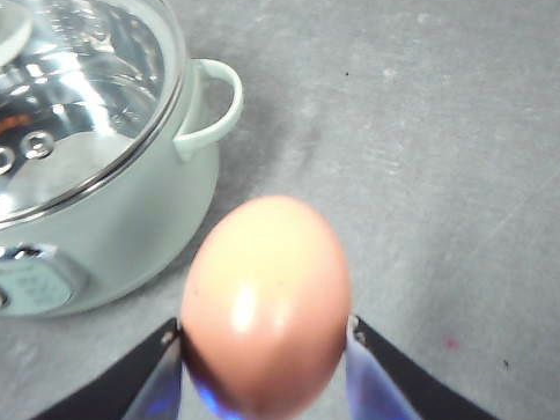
Relative to the camera, the point at column 182, row 324 sits at a depth of 124 mm.
The point at column 322, row 321 and the point at column 182, row 324 sit about 34 mm from each other.
The range offset of the point at column 533, row 117 beyond the point at column 72, row 273 is 152 mm.
The image puts the point at column 322, row 321 at a depth of 116 mm.
Along the optical axis, the point at column 262, row 64 is offset behind the point at column 409, row 242 by 119 mm.
The scene depth at the point at column 117, row 164 is 292 mm.
From the point at column 72, row 273 to the point at column 117, row 164 it is 78 mm.
